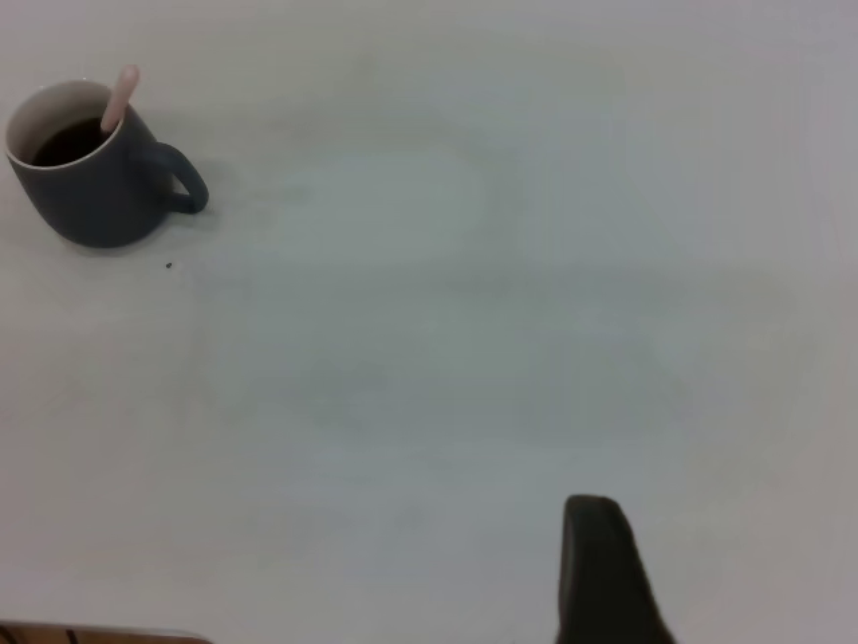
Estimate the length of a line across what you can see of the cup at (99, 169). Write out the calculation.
Real size ≈ 9.9 cm
Edges: (51, 224), (143, 121)
Size in the image = sqrt((143 - 51)^2 + (224 - 121)^2) = 138 px
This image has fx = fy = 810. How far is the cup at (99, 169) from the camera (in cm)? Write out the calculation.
Distance = focal length * real size / size in the image = 810 * 9.9 / 138 = 58.1 cm
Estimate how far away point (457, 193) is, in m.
0.605
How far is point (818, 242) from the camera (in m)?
0.571
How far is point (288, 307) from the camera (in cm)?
56.2
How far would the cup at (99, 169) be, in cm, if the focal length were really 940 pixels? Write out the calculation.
Distance = focal length * real size / size in the image = 940 * 9.9 / 138 = 67.4 cm
